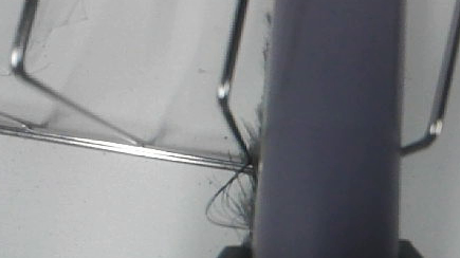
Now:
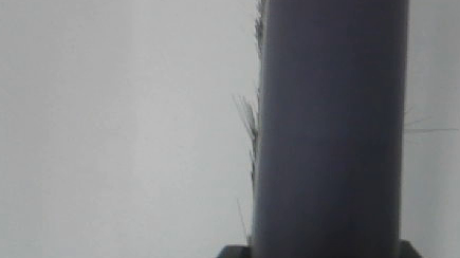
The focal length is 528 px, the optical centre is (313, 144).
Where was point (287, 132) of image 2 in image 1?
moved
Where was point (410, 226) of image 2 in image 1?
out of view
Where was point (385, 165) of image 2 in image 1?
moved
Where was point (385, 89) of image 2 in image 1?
moved
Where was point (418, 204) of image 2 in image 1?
out of view
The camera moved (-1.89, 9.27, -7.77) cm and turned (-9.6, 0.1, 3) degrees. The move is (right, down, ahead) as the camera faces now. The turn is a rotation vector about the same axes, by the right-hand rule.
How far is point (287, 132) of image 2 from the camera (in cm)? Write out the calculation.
In image 1: it moved, so can't triangulate
Depth by eye ≈ 10.5 cm
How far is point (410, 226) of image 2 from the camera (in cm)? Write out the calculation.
In image 1: out of view, so can't triangulate
Depth by eye ≈ 29.3 cm
